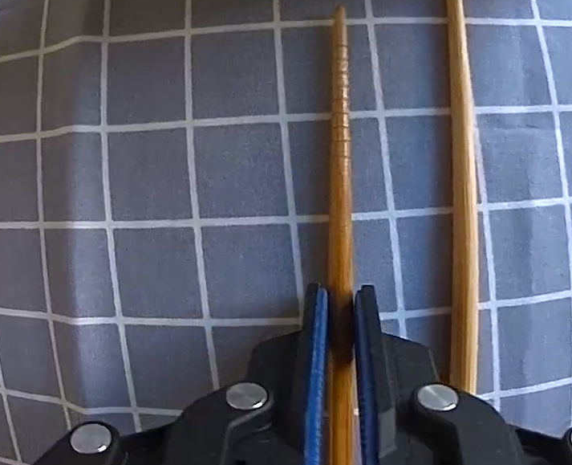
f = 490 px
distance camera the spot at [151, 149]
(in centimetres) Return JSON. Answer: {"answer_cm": 13.4}
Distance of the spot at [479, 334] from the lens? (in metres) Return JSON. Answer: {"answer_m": 0.128}
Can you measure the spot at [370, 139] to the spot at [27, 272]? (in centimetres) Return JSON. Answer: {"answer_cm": 11.0}
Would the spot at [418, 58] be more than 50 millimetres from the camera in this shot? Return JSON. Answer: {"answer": true}
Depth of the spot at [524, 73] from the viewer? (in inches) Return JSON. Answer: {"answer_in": 4.9}
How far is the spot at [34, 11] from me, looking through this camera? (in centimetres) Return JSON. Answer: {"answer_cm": 13.7}
